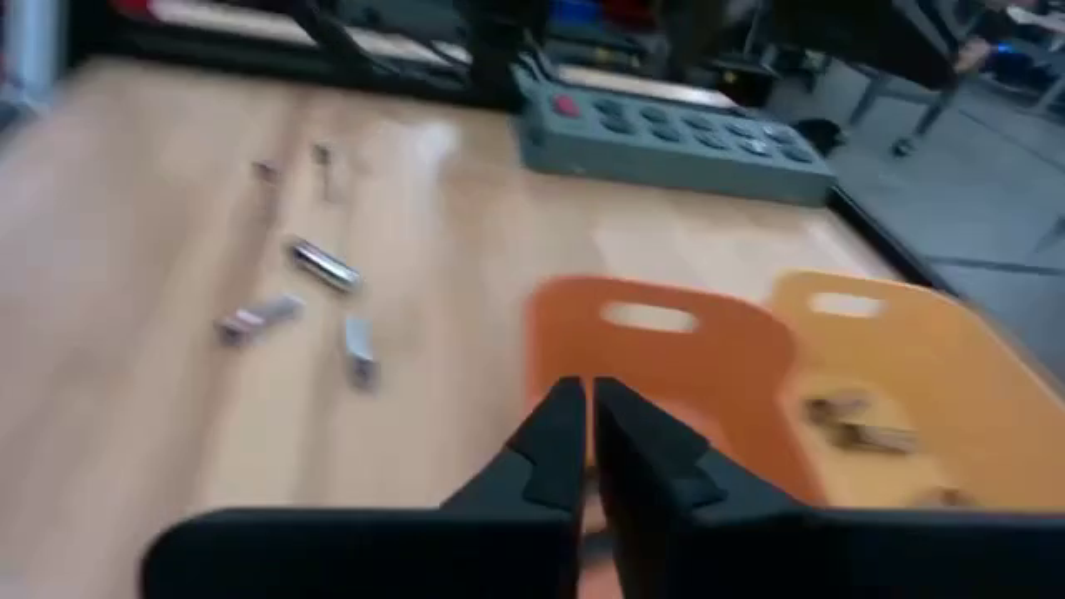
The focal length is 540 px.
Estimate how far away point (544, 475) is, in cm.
6.6
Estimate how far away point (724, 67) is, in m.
2.20
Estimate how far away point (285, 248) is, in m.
0.34
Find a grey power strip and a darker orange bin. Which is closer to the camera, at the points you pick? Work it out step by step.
Grey power strip: pixel (596, 133), depth ≈ 48.9 cm
Darker orange bin: pixel (711, 368), depth ≈ 28.9 cm
Depths: 28.9 < 48.9
Closer to the camera: darker orange bin
